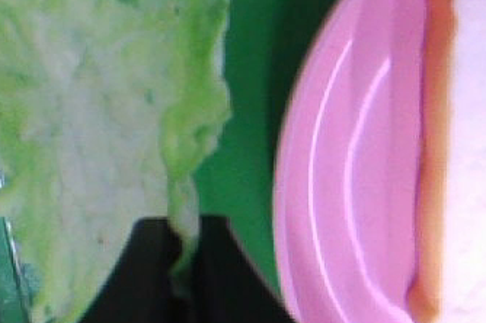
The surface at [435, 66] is two centimetres above the table.
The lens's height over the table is twenty-two centimetres.
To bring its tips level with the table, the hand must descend ten centimetres.
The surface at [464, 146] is three centimetres above the table.
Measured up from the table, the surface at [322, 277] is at two centimetres.
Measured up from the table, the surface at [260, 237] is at zero centimetres.
